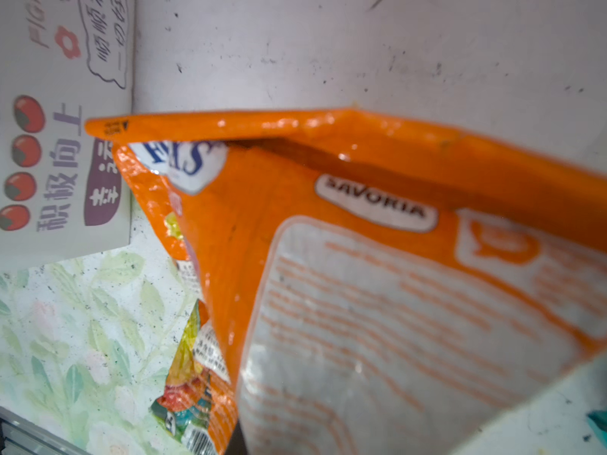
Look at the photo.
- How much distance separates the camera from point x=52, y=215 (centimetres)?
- Roughly 14.8 centimetres.
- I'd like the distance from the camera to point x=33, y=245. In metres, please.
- Roughly 0.142 metres.
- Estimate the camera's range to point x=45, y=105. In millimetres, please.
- Roughly 132 millimetres.
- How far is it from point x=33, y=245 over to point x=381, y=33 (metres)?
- Roughly 0.233 metres.
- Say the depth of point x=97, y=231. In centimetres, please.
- Roughly 18.3 centimetres.
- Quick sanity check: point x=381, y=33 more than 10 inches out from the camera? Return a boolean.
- False
